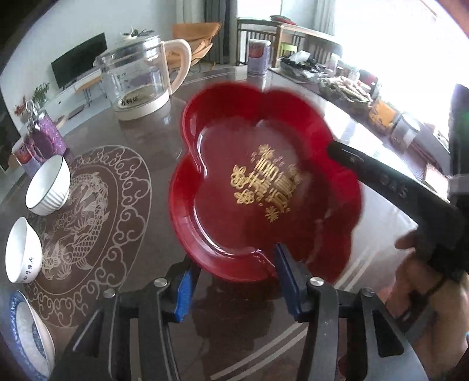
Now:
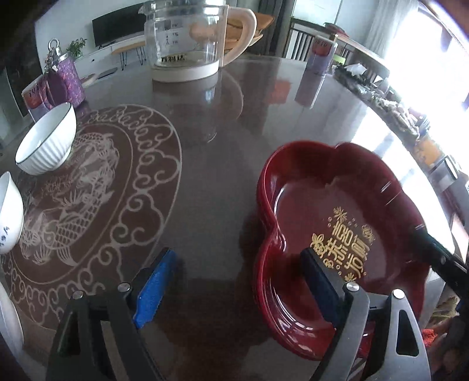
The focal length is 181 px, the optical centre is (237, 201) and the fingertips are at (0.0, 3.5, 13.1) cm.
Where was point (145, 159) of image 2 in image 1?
[126, 185]
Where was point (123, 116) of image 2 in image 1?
[103, 156]
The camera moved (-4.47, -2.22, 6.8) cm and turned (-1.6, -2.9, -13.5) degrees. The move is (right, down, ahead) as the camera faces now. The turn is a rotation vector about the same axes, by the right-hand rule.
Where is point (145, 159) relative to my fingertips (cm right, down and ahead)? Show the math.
In image 1: (126, 185)
Lens distortion: too large to triangulate
Depth ≈ 17.0 cm
Right of the camera ≈ -9.7 cm
Down from the camera ≈ -4.4 cm
From the fingertips = (right, down, depth) − fingertips = (-9.7, -4.4, 17.0) − (0.0, 3.5, 13.1) = (-9.7, -7.9, 3.9) cm
Between the fingers? no
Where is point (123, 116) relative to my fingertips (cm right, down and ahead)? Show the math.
In image 1: (103, 156)
Lens distortion: too large to triangulate
Depth ≈ 20.7 cm
Right of the camera ≈ -16.9 cm
Down from the camera ≈ -12.6 cm
From the fingertips = (right, down, depth) − fingertips = (-16.9, -12.6, 20.7) − (0.0, 3.5, 13.1) = (-16.9, -16.1, 7.6) cm
Between the fingers? no
